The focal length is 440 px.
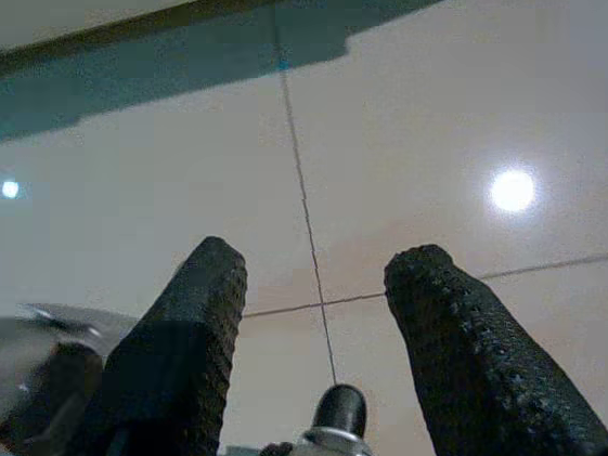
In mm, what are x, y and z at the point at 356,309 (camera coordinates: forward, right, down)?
(636, 75, 117)

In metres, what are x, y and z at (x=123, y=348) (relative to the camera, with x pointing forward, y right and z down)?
(0.065, -0.027, 0.018)

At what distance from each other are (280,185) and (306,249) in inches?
4.23

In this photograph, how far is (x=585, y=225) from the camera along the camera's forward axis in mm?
606

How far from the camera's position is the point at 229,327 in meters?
0.080

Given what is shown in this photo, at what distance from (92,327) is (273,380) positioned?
1.184 feet

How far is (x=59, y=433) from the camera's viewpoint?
29.0cm

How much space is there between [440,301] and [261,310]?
60.8 cm

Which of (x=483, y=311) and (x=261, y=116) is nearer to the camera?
(x=483, y=311)

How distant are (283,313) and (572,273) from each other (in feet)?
1.337

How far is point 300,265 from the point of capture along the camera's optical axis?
0.661 m

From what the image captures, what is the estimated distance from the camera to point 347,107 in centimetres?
67.6

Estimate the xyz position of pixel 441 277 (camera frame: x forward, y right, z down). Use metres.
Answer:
(0.083, 0.026, 0.009)

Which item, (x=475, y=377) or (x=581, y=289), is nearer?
(x=475, y=377)

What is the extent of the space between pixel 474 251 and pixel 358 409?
272mm

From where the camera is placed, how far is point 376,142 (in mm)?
667

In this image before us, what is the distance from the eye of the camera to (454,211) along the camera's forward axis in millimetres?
644

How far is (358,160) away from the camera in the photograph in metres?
0.667

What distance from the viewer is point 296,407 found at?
2.075 feet

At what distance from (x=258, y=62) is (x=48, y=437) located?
23.87 inches

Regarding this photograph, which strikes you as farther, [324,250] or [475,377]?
[324,250]
